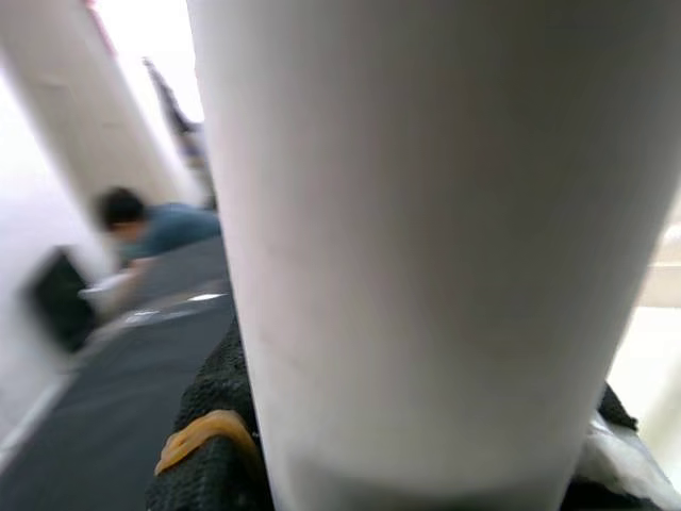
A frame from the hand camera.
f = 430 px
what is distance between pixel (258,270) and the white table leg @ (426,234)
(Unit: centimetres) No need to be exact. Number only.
2
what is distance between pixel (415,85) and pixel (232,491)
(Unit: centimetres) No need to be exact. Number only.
6
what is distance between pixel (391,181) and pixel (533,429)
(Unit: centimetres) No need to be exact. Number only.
4
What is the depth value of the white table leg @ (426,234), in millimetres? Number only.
46
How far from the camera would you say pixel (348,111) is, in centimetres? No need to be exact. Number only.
4
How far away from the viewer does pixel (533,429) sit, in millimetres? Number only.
58
